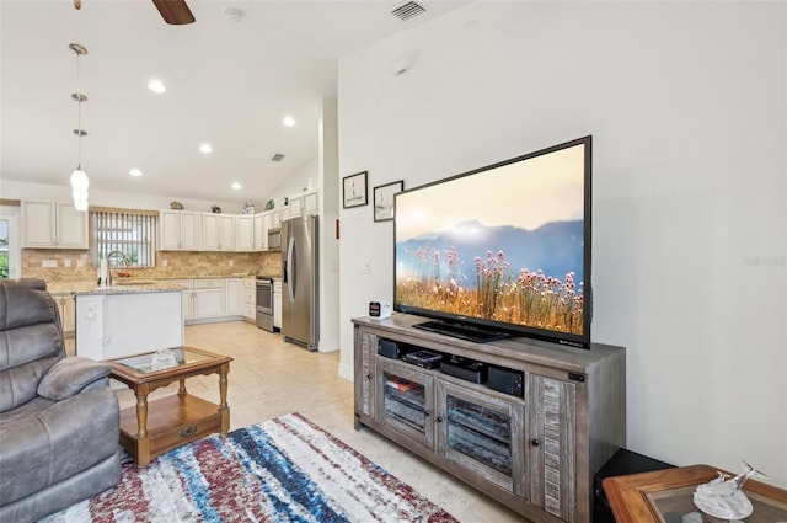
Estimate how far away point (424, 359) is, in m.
1.990
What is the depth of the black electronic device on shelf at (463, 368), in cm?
175.8
